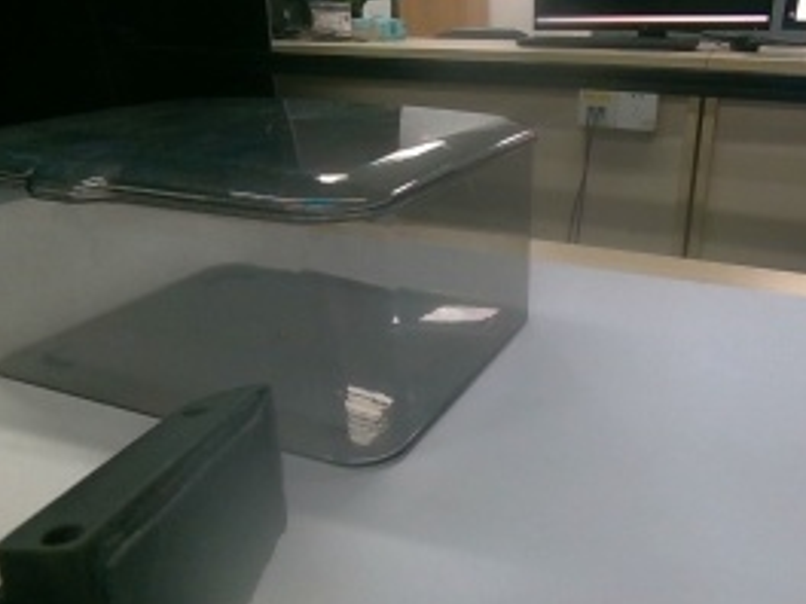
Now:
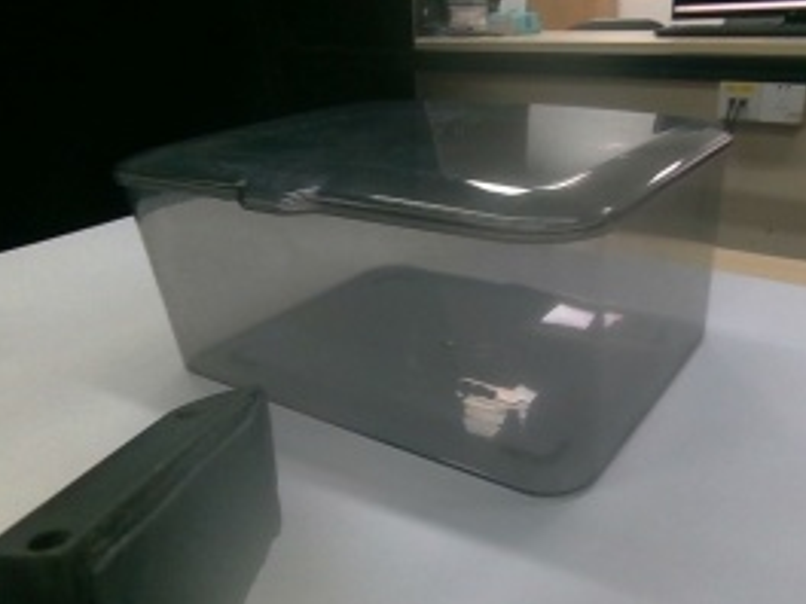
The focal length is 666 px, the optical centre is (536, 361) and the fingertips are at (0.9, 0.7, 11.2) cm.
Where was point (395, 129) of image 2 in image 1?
[206, 123]
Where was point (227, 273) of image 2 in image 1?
[28, 268]
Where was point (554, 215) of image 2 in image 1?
[341, 196]
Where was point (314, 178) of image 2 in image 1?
[108, 166]
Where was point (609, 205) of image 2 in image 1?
[398, 187]
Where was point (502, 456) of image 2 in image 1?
[317, 432]
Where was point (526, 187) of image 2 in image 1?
[319, 171]
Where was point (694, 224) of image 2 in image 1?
[510, 216]
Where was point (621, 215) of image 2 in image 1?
[409, 194]
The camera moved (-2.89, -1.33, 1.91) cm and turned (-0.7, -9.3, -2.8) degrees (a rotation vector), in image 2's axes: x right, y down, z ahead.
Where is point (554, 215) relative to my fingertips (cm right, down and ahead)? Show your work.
Match in image 1: (341, 196)
Lens distortion: small
Without the rotation = (341, 196) rotated by (0.7, 9.3, 2.8) degrees = (462, 186)
Disparity in x = 462 - 554 = -92 px
Pixels from centre = 462 - 536 = -74 px
Depth = (focal length · move right - pixels from centre · move ahead) / disparity = (666 · (-2.89) - (-74) · 1.91) / (-92) = (-1924.74 - (-141.34)) / (-92) = -1783.4 / (-92) = 19.4 cm
Right of the camera = (x - centre x) · depth / focal length = (554 - 536) · 19.4 / 666 = 0.5 cm
Down from the camera = (y - centre y) · depth / focal length = (215 - 361) · 19.4 / 666 = -4.3 cm
From the fingertips = (right, down, depth) - fingertips = (0.5, -4.3, 19.4) - (0.9, 0.7, 11.2) = (-0.4, -5.0, 8.2) cm
Between the fingers? no
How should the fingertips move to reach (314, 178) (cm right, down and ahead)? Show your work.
Match in image 1: (108, 166)
Lens distortion: small
Without the rotation = (108, 166) rotated by (0.7, 9.3, 2.8) degrees = (255, 157)
Disparity in x = 255 - 314 = -59 px
Pixels from centre = 255 - 536 = -281 px
Depth = (focal length · move right - pixels from centre · move ahead) / disparity = (666 · (-2.89) - (-281) · 1.91) / (-59) = (-1924.74 - (-536.71)) / (-59) = -1388.03 / (-59) = 23.5 cm
Right of the camera = (x - centre x) · depth / focal length = (314 - 536) · 23.5 / 666 = -7.8 cm
Down from the camera = (y - centre y) · depth / focal length = (178 - 361) · 23.5 / 666 = -6.5 cm
From the fingertips = (right, down, depth) - fingertips = (-7.8, -6.5, 23.5) - (0.9, 0.7, 11.2) = (-8.7, -7.2, 12.3) cm
Between the fingers? no
